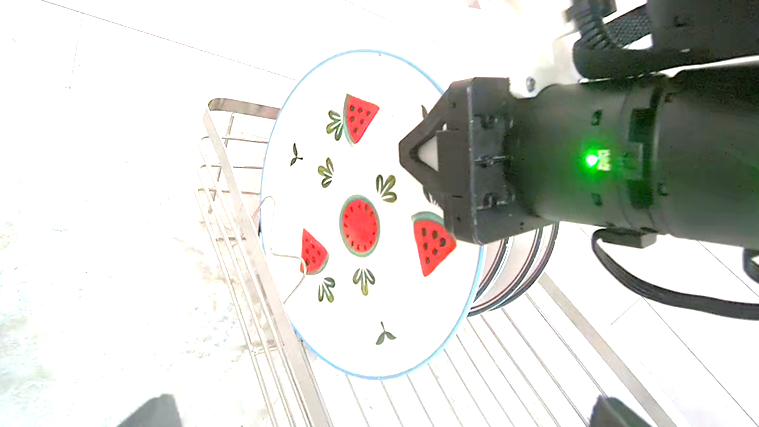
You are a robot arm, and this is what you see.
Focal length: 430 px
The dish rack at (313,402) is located 0.150 m from the end effector's fingertips.
